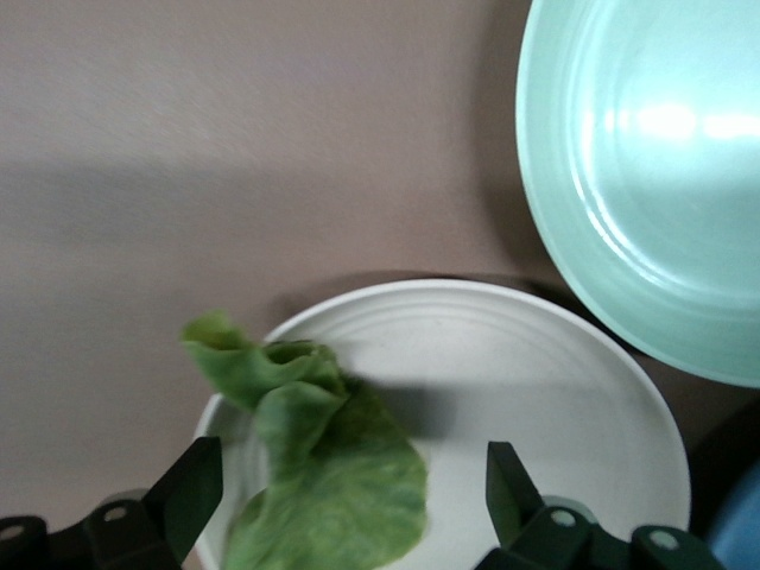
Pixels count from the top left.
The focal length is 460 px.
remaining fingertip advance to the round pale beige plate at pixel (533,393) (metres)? ~0.025 m
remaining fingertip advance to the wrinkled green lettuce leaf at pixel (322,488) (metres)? ~0.026 m
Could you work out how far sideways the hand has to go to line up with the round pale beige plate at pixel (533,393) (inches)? 2.8 in right
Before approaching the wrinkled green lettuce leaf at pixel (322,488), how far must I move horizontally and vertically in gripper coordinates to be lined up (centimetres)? 1.5 cm left and 2.4 cm down
